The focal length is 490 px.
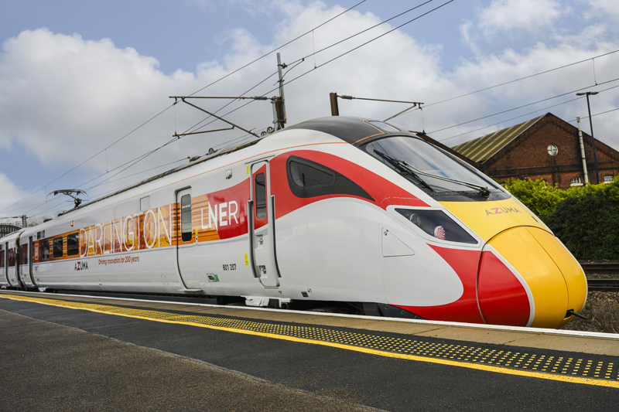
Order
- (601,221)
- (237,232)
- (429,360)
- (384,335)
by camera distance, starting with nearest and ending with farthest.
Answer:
(429,360) → (384,335) → (237,232) → (601,221)

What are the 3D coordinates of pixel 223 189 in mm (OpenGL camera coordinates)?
(-1517, 286, -8555)

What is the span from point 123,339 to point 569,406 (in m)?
4.60

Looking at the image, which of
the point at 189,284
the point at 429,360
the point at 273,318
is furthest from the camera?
the point at 189,284

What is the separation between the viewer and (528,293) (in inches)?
199

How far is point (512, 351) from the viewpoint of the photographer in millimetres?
3859

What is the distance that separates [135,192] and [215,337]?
7.79 meters

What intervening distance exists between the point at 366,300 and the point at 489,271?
1615 mm

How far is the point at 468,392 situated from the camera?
10.0 ft

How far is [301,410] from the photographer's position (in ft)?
9.72

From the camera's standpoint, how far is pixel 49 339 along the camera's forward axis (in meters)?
5.95

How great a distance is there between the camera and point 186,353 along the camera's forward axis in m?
4.65

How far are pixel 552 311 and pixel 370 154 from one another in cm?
288

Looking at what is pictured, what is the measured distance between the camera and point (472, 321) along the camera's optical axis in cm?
527

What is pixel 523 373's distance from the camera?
3281 mm

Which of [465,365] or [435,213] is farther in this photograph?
[435,213]

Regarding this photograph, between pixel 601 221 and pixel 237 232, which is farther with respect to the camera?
pixel 601 221

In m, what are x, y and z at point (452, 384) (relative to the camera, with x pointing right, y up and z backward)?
(0.94, -1.18, -3.22)

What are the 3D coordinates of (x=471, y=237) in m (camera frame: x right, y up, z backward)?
(1.79, -0.35, -5.36)

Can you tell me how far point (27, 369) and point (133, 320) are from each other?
2579mm

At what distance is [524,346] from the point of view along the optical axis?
3.97 m

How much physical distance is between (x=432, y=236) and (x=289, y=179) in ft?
8.19

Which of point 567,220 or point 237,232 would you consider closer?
point 237,232
